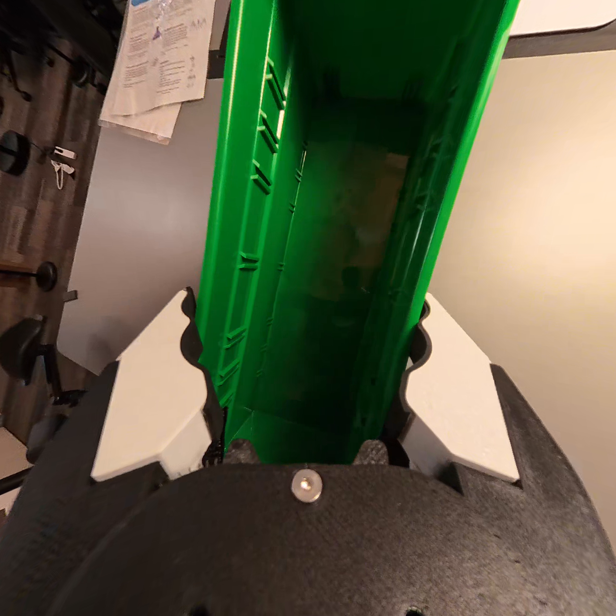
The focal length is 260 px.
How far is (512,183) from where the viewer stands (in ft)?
0.898

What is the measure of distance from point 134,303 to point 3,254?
3185 millimetres

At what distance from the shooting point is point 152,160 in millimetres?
472

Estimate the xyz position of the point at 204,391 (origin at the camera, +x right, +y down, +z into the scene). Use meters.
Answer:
(-0.029, 0.024, 0.073)

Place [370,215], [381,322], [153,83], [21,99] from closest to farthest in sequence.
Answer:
[381,322]
[370,215]
[153,83]
[21,99]

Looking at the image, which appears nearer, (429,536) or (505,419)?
(429,536)

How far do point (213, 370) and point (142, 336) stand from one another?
0.061 metres

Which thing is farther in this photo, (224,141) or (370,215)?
(370,215)

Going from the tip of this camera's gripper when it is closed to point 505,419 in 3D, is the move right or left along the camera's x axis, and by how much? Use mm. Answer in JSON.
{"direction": "right", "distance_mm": 53}

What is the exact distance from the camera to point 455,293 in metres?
0.289

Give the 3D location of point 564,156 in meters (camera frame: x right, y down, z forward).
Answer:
(0.257, -0.151, 0.258)

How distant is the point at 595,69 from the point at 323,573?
0.444 meters

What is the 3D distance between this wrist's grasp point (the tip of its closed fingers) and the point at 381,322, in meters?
0.051

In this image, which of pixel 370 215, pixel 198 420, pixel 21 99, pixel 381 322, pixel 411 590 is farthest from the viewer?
pixel 21 99

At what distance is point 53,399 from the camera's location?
1.487 feet

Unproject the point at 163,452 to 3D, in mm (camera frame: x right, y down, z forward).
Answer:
(-33, 33, 59)

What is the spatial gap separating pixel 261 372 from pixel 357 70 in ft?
0.755

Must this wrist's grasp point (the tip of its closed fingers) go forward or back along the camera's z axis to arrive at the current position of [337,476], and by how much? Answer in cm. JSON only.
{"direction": "back", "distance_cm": 10.1}

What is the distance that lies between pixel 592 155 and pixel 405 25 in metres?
0.252

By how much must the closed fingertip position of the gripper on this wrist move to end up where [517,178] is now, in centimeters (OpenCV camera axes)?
(22.2, -12.2, 11.9)

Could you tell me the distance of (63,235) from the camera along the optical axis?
206.7 cm

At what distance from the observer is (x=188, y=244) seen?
0.433m

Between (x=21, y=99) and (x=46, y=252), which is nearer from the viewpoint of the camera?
(x=46, y=252)

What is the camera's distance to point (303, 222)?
0.674 ft

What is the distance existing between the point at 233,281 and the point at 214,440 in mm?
91

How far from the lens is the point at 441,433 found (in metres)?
0.064

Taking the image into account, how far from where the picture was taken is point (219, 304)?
0.452ft
